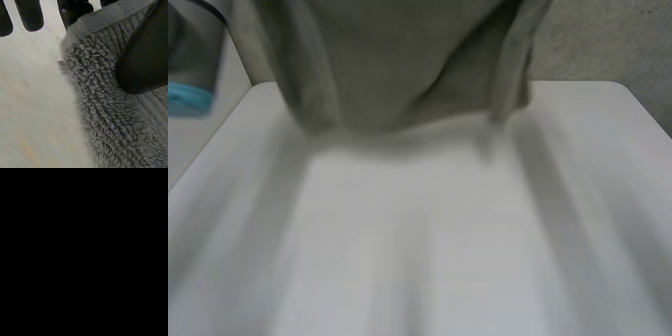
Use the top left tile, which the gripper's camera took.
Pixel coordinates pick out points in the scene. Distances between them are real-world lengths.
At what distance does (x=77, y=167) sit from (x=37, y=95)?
19.3 cm

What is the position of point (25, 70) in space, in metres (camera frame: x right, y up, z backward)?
(-0.140, 0.033, -0.615)

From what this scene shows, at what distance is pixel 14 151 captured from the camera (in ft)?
1.80

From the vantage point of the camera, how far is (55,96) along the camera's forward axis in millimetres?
585

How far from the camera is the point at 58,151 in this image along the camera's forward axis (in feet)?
1.77

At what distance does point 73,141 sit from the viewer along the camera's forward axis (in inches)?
21.41

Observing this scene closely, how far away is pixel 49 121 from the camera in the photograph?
1.855ft

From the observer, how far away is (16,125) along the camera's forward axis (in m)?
0.57

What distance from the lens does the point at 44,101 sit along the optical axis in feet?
1.92

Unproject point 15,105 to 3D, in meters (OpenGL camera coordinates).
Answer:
(-0.158, -0.052, -0.587)

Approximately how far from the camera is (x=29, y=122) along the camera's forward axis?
56.9cm

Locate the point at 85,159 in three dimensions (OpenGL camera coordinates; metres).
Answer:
(0.004, -0.165, -0.526)

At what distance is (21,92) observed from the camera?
1.957 feet
